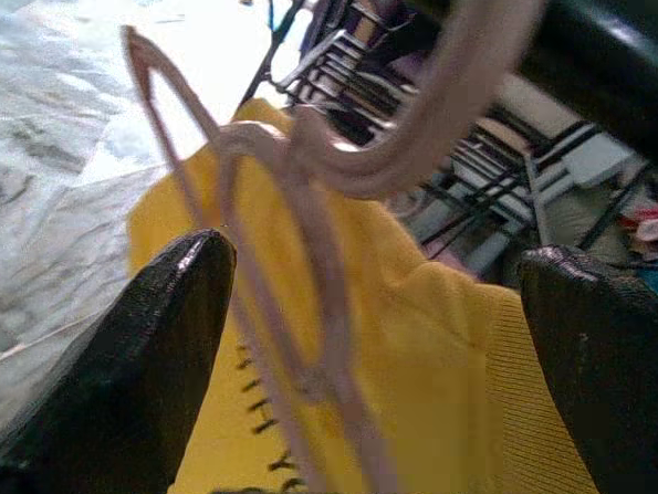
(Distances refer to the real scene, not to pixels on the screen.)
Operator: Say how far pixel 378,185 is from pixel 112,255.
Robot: 98.3 cm.
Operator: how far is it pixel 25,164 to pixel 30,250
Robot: 23.4 cm.
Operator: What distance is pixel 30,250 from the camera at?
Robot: 87.5 cm.
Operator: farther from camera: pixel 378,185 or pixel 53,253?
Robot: Pixel 53,253.
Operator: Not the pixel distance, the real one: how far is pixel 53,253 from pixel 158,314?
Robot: 97.9 cm.
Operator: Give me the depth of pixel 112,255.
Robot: 95.0 cm.
